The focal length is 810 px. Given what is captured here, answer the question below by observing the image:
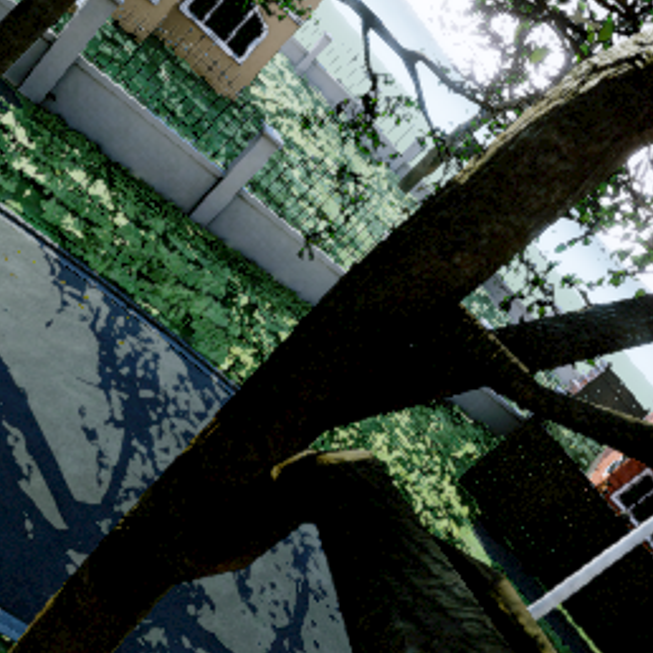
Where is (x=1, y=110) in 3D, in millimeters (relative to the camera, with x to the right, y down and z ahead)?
(-5278, -3464, 15731)

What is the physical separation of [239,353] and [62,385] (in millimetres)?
4748

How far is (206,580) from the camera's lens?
10047 mm

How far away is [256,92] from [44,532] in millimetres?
24847

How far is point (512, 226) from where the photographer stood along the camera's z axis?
3077mm

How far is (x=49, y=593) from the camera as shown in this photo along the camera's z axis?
27.4ft

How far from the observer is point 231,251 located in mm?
18944

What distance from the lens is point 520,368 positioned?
10.7 feet

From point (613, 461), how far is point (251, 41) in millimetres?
17158

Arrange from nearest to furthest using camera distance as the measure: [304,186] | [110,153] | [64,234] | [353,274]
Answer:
[353,274] → [64,234] → [110,153] → [304,186]

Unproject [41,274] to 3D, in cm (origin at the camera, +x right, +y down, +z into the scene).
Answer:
(-390, -60, 1275)

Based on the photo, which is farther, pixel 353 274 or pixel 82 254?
pixel 82 254

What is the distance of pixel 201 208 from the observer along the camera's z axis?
18.5 metres

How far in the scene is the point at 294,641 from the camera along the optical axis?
10294mm

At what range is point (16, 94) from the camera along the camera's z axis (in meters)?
16.7

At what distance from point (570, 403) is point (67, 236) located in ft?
39.3

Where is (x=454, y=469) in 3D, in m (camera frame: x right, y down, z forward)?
(3.17, 3.54, 19.28)

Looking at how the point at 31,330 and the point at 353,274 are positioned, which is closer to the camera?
the point at 353,274

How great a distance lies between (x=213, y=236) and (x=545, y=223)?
15882 mm

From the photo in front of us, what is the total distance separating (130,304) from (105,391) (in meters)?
2.62

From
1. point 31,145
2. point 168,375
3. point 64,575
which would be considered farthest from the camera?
point 31,145

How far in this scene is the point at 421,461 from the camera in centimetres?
1826
